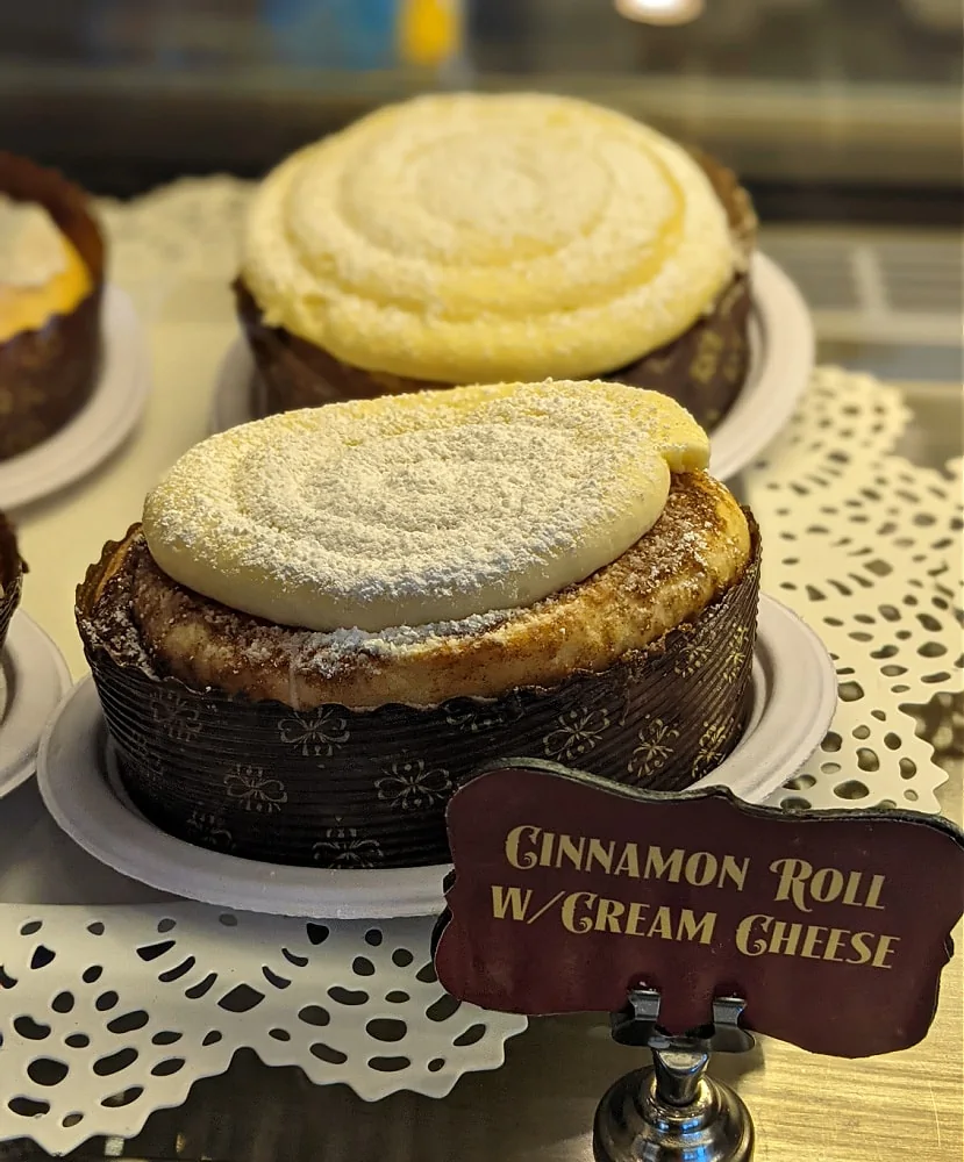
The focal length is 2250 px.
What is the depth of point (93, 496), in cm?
53.3
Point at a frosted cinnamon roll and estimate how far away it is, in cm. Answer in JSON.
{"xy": [422, 614], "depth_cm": 38.5}
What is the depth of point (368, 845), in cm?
39.7
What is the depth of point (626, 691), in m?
0.39
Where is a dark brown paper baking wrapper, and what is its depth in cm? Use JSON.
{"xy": [413, 747], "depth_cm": 38.6}
